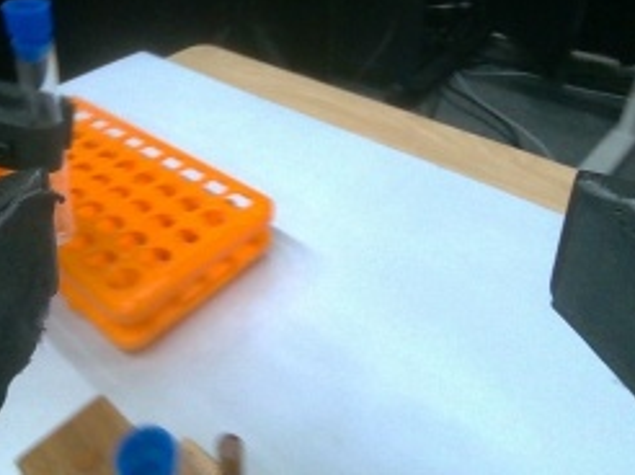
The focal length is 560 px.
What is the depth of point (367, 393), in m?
0.294
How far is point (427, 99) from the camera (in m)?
1.859
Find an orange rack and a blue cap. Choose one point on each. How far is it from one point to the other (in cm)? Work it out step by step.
Orange rack: at (166, 223), depth ≈ 35.3 cm
Blue cap: at (145, 447), depth ≈ 14.9 cm
Difference across the image ≈ 4.5 cm
Depth difference = 35.3 - 14.9 = 20.4 cm
Straight-line distance = √(difference across the image² + depth difference²) = √(4.5² + 20.4²) = 20.9 cm
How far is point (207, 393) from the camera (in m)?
0.299
